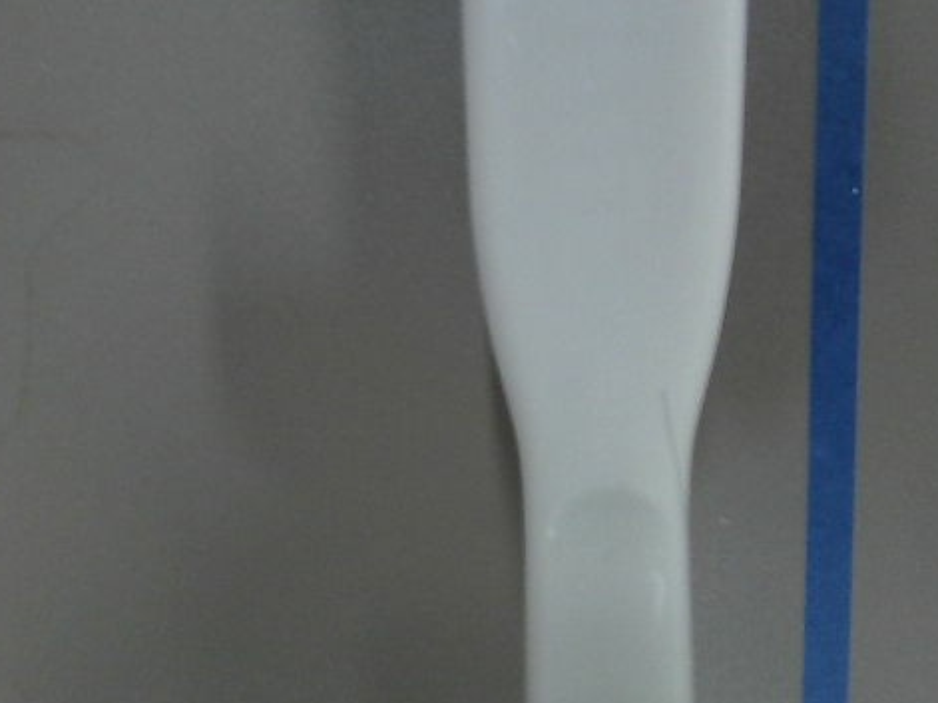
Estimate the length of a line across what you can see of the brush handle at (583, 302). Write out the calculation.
Physical size ≈ 3.7 cm
Edge pixels: (486, 302), (723, 302)
Size in the image = 723 − 486 = 237 px
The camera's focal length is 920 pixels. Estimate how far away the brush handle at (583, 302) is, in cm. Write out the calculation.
Distance = focal length × physical size ÷ size in the image = 920 × 3.7 ÷ 237 = 14.4 cm
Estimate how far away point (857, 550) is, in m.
0.198
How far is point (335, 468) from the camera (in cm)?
19.6
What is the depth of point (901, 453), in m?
0.196
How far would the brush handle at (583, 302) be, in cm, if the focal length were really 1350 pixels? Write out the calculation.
Distance = focal length × physical size ÷ size in the image = 1350 × 3.7 ÷ 237 = 21.1 cm
